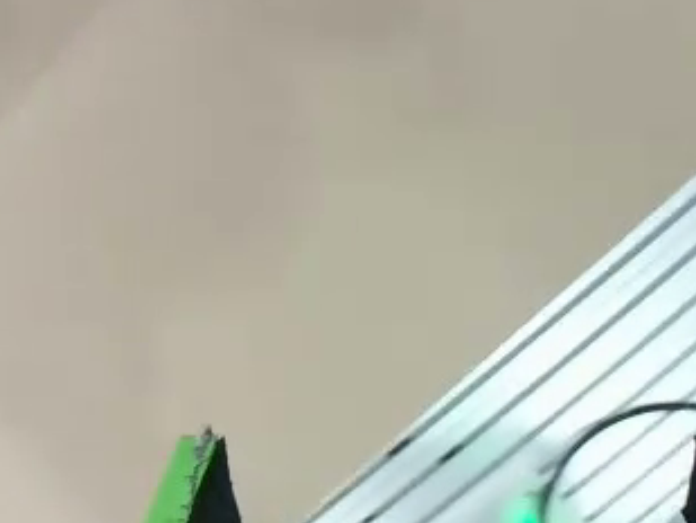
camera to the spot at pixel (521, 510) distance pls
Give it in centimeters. It's roughly 59.3cm from the lens.
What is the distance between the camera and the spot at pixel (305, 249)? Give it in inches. Roughly 15.9in from the viewpoint.
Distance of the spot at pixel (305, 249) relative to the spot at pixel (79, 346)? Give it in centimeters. The distance is about 13.2cm.
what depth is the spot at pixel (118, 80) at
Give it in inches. I'd estimate 15.2in.
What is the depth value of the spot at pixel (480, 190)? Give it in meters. Approximately 0.395m.
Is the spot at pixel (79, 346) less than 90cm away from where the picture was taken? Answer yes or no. yes
